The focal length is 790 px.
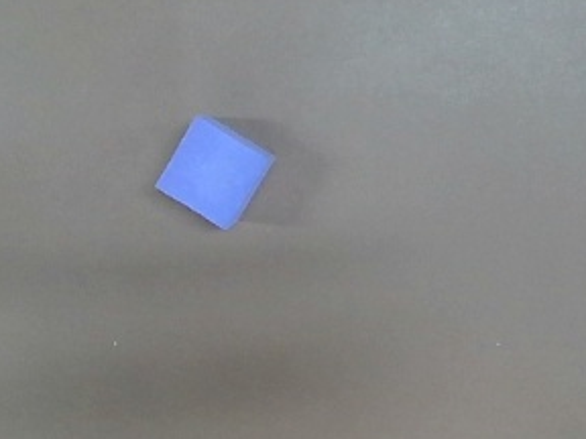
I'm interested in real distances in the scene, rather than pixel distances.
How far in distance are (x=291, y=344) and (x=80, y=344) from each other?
0.17 metres

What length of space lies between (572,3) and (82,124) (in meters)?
0.39

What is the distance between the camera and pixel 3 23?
2.057ft

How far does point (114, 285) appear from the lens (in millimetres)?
647

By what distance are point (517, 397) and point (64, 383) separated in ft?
1.24

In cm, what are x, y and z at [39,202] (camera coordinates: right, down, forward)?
(-20.0, -1.3, 64.3)

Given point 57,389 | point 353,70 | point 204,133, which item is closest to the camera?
point 204,133

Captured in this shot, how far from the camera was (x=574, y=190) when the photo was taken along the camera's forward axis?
1.978 ft

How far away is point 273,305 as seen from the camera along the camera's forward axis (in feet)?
2.09

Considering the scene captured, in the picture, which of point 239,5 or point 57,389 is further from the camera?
point 57,389

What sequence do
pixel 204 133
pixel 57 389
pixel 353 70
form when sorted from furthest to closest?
pixel 57 389 → pixel 353 70 → pixel 204 133

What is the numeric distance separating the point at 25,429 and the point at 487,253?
0.41 m

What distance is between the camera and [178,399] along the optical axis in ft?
2.15

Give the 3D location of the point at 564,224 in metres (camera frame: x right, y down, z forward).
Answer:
(0.214, 0.004, 0.607)

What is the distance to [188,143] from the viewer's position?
22.32 inches

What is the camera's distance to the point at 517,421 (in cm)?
63.2

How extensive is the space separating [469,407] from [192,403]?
0.23 metres

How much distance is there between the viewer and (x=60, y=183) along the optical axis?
640 millimetres

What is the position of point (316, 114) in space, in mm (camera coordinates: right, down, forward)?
(19, -80, 614)

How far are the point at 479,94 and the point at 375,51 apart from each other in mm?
86

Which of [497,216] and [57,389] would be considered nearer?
[497,216]

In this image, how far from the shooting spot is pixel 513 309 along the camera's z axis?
0.62m
